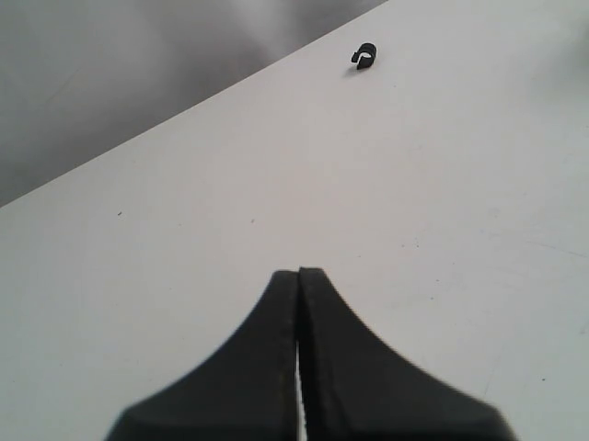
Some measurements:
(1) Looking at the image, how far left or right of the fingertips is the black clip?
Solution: Right: 8.1 cm.
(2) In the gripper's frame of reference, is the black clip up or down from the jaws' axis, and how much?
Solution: Up: 4.3 cm.
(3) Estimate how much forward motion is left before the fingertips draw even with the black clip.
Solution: Approx. 43.7 cm.
